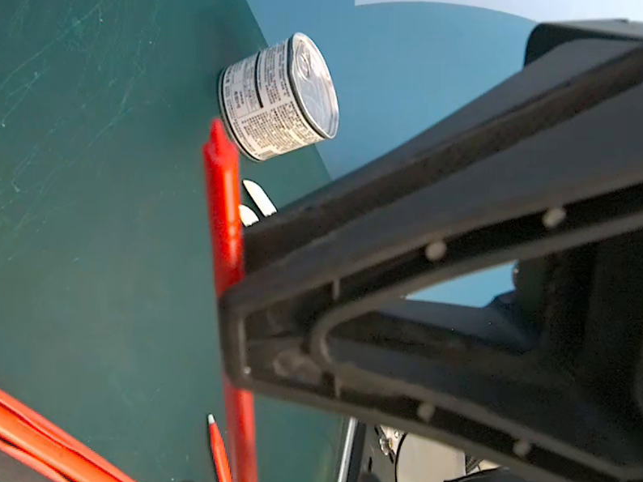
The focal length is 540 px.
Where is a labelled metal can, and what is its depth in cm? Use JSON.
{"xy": [276, 86], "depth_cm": 35.8}
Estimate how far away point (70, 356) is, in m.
0.227
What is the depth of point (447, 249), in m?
0.077
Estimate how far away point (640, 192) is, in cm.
7.1
